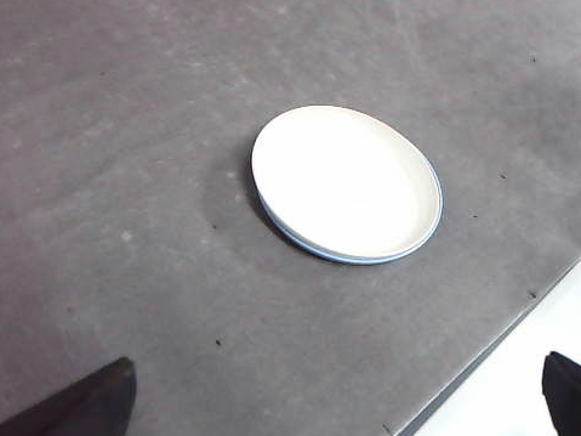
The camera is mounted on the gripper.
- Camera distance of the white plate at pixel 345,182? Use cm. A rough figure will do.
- 59 centimetres.
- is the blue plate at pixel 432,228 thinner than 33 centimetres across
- Yes.
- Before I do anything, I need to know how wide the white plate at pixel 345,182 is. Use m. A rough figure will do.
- 0.20 metres.
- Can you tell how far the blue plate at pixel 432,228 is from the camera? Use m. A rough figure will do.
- 0.56 metres.
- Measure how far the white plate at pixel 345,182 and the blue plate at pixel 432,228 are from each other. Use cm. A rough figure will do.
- 11 centimetres.
